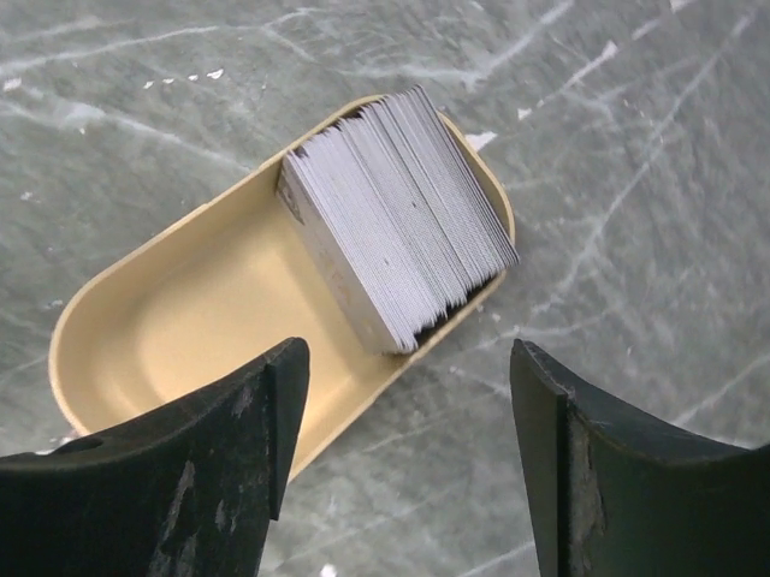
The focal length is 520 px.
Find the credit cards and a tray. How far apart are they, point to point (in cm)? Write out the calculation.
Credit cards: at (396, 216), depth ≈ 20.5 cm
Tray: at (173, 349), depth ≈ 22.6 cm
Gap across the image ≈ 11.2 cm
Depth gap = 22.6 - 20.5 = 2.1 cm
Straight-line distance = √(gap across the image² + depth gap²) = √(11.2² + 2.1²) = 11.4 cm
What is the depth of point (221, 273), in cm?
23.7
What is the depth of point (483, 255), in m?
0.214
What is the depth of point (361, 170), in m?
0.203
